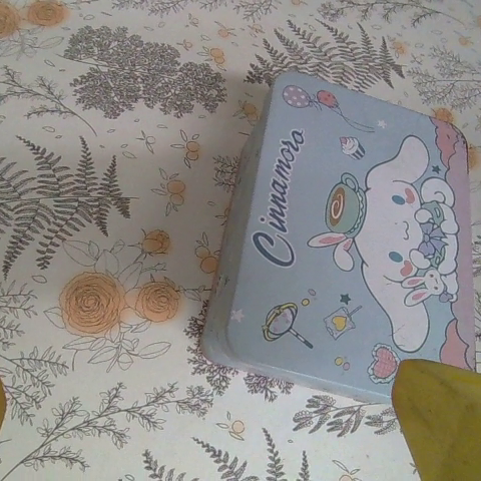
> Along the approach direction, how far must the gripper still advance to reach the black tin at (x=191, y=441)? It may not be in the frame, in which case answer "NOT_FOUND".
NOT_FOUND
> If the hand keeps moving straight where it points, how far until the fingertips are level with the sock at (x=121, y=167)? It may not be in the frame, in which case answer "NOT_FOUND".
NOT_FOUND
